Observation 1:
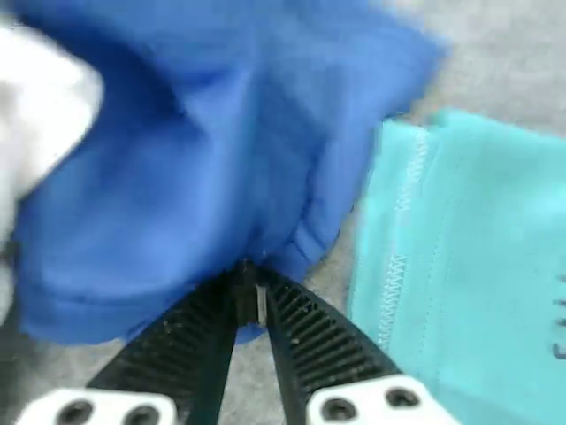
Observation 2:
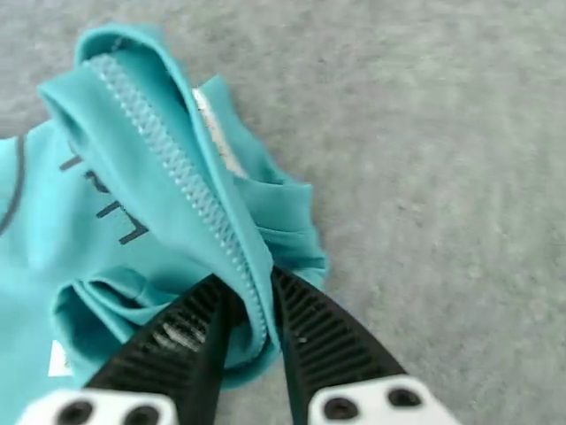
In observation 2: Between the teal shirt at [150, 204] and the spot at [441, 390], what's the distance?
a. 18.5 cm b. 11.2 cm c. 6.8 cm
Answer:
a
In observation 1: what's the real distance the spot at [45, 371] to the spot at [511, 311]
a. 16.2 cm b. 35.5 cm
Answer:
a
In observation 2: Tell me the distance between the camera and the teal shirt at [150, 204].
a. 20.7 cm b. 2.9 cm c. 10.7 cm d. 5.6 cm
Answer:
c
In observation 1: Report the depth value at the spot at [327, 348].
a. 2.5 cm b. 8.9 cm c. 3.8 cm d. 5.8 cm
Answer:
b
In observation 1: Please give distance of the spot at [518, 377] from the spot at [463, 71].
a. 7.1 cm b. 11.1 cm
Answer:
b
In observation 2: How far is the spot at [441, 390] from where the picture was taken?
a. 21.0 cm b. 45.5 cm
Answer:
a
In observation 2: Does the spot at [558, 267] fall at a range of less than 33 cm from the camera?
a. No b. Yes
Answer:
b
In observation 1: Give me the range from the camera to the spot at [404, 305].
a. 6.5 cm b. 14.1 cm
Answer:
b
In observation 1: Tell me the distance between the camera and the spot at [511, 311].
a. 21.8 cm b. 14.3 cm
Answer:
b
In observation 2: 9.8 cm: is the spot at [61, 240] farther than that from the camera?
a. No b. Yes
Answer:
b
